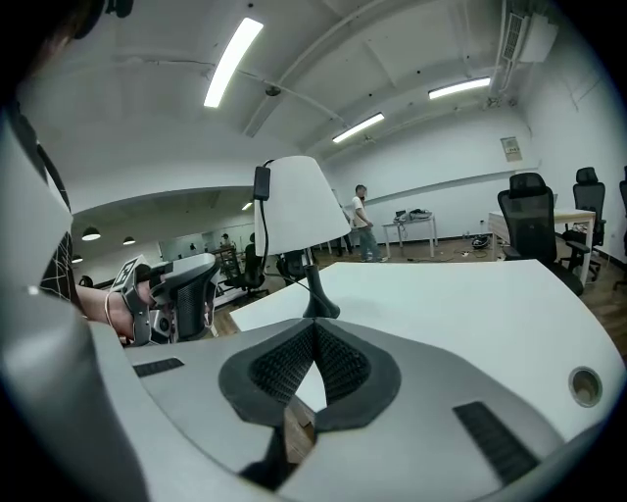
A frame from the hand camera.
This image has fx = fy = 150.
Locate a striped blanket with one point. not in this picture
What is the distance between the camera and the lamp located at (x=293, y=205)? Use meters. 0.24 meters
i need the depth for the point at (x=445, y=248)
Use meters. 2.40 meters
